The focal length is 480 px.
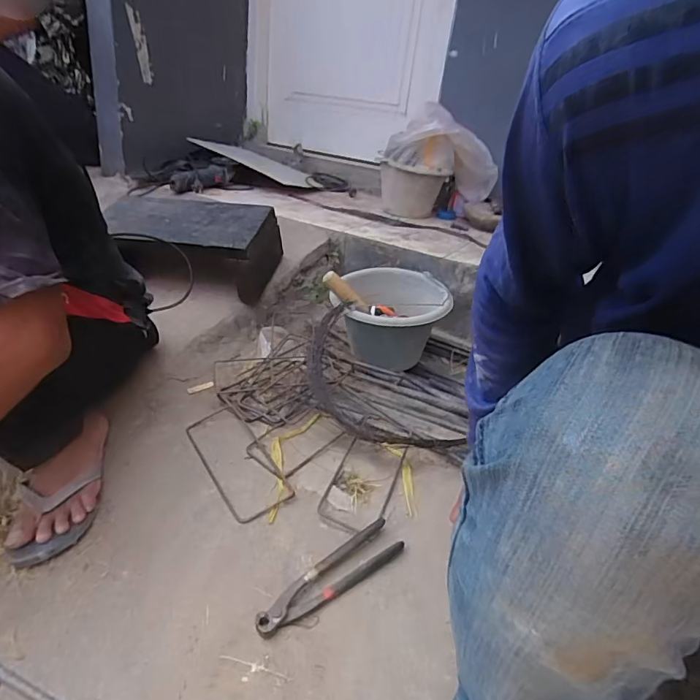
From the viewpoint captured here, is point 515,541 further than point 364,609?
No

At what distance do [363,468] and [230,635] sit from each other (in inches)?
12.20

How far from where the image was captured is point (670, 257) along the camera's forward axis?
0.682ft

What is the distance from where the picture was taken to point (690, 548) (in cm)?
16.0

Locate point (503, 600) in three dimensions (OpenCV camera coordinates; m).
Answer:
(0.068, 0.111, 0.211)

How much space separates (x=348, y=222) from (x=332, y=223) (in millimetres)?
52

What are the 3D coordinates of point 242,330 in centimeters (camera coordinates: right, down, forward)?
(-23.9, -4.3, 107.3)

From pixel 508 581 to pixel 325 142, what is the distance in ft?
5.960

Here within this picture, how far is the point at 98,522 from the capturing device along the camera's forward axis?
2.260 ft

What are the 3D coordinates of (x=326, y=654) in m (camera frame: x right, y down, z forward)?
(-0.027, 0.361, 0.569)

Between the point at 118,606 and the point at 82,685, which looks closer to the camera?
the point at 82,685

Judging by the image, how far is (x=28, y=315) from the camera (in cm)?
50.3

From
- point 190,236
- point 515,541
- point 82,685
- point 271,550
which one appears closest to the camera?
point 515,541

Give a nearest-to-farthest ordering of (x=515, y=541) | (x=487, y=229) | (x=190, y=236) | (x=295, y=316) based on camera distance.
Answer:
(x=515, y=541) < (x=190, y=236) < (x=295, y=316) < (x=487, y=229)

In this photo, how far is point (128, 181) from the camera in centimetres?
149.8

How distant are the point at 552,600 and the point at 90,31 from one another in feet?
5.778

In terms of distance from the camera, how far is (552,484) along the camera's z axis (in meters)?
0.181

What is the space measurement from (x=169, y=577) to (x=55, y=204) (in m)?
0.520

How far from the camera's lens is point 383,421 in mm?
894

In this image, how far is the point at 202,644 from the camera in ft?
1.863

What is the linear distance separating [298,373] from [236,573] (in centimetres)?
44.4

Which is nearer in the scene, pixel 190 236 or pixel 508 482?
pixel 508 482

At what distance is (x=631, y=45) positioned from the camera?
0.167m
